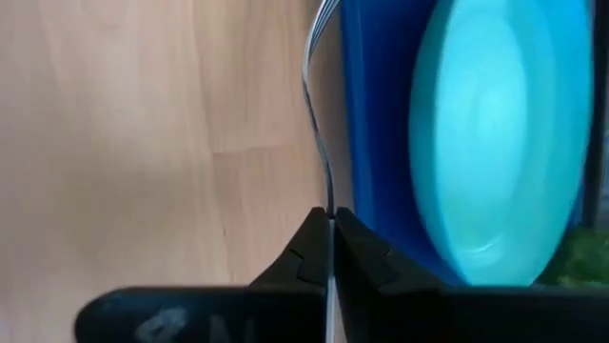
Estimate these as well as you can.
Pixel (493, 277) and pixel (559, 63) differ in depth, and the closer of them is pixel (493, 277).
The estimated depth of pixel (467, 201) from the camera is 22.4cm.
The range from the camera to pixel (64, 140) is 9.3cm.
